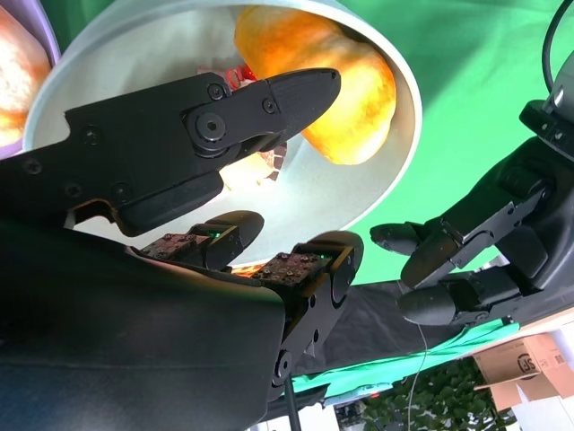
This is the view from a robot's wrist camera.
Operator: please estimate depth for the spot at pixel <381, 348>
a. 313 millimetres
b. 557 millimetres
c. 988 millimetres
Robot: c
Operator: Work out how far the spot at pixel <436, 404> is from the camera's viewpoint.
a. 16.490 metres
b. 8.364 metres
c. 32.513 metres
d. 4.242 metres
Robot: d
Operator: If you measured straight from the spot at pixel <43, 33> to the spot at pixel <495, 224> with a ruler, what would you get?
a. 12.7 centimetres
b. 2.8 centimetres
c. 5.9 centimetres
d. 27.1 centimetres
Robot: d
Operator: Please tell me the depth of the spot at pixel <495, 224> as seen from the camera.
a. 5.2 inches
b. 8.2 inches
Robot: b
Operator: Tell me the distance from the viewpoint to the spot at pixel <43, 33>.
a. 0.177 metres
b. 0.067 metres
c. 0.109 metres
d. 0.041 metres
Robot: a
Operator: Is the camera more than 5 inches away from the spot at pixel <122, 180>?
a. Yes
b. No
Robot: b
